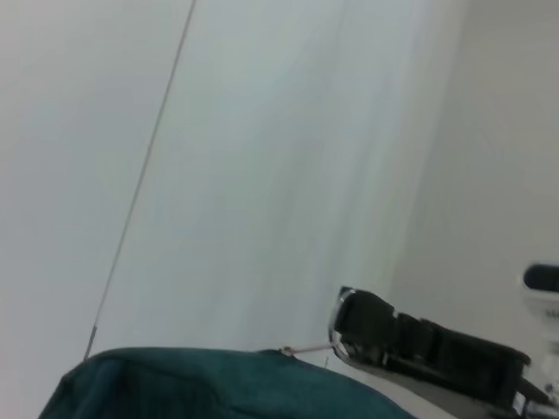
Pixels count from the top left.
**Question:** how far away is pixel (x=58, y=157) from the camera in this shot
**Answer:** Maybe 56.9 centimeters.

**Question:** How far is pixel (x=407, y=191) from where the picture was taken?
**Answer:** 162.5 centimeters, roughly.

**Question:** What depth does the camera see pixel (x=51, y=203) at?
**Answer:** 57.5 centimeters or so.

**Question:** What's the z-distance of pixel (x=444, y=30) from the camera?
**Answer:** Depth: 158.3 centimeters.

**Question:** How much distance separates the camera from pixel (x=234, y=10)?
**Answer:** Roughly 76.6 centimeters.

